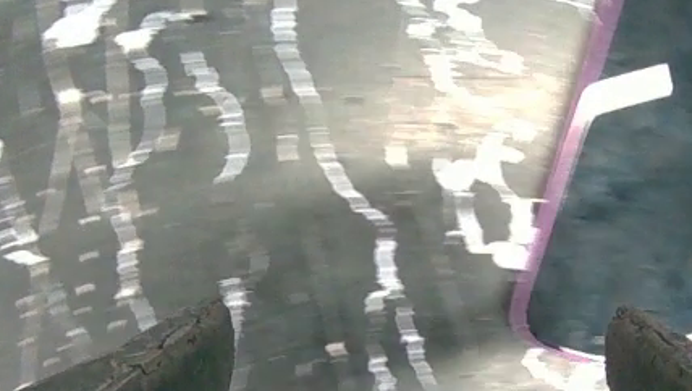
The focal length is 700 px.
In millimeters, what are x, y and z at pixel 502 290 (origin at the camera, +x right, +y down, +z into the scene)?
(49, 30, 213)

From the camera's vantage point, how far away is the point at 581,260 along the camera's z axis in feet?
0.69

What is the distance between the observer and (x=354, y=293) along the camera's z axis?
218mm

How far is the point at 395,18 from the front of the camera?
215mm

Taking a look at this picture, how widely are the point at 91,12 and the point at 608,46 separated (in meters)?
0.16

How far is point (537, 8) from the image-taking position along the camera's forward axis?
0.21 meters

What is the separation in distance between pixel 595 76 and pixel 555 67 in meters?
0.01

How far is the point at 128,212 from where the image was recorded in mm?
226

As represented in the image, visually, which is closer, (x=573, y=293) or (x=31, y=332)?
(x=573, y=293)

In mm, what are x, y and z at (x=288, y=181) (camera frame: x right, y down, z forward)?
(-17, -4, 220)

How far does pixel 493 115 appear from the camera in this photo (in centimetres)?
21.2

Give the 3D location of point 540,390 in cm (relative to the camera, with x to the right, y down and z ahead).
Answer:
(6.2, 6.2, 21.2)

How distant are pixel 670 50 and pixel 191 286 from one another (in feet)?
0.54

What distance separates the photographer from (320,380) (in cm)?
22.0

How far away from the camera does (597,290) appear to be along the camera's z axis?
0.21 meters

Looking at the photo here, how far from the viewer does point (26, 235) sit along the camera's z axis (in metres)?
0.23

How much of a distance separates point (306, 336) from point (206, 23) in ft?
0.33

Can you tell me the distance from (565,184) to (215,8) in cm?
11.9

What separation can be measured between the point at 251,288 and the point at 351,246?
0.03 m
